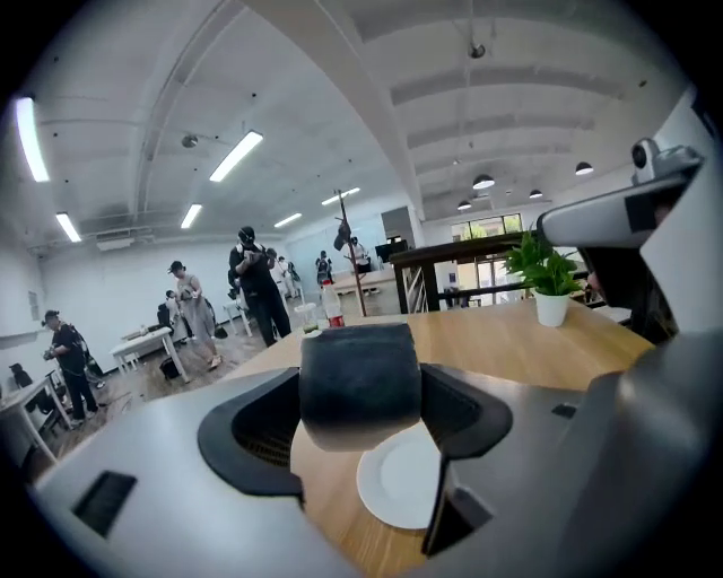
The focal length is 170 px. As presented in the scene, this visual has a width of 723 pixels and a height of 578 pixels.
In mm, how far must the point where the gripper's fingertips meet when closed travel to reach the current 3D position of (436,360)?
336

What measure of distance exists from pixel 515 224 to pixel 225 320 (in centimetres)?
1129.3

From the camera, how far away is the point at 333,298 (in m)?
0.599

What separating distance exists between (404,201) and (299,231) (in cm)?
426.2

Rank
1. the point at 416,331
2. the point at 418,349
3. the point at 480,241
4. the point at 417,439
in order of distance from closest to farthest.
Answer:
the point at 417,439, the point at 418,349, the point at 416,331, the point at 480,241

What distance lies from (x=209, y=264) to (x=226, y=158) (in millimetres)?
4133

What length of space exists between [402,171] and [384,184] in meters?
3.223

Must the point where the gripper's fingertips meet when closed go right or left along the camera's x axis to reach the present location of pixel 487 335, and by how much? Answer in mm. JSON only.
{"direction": "right", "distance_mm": 344}

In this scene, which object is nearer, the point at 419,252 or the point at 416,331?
the point at 416,331

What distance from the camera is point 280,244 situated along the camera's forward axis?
6.568m

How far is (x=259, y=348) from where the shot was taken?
2853 millimetres

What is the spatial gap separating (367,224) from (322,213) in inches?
72.28

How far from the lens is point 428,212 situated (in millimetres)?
6644

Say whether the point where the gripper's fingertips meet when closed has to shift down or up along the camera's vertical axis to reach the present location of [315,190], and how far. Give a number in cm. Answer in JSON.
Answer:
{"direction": "up", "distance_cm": 338.3}

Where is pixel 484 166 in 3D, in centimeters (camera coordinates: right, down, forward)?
(414.7, -406.8, 428.6)

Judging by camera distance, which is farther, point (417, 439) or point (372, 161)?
point (372, 161)

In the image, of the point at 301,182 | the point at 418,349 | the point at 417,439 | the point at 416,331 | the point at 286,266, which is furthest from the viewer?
the point at 286,266

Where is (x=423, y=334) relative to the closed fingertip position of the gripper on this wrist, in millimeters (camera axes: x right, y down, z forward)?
(188, 98, 400)

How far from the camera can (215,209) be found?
161.10 inches

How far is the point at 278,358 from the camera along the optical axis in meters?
0.532

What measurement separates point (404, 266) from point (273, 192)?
5.548 meters

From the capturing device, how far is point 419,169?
4.754 metres

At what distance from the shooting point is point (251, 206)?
16.042 ft

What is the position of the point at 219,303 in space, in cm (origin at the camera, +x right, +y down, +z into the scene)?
(-458.0, 52.6, 461.4)

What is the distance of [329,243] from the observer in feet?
20.644

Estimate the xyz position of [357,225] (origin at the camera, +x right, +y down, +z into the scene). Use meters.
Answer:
(-0.119, -2.268, 6.036)

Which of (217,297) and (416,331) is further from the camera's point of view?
(217,297)
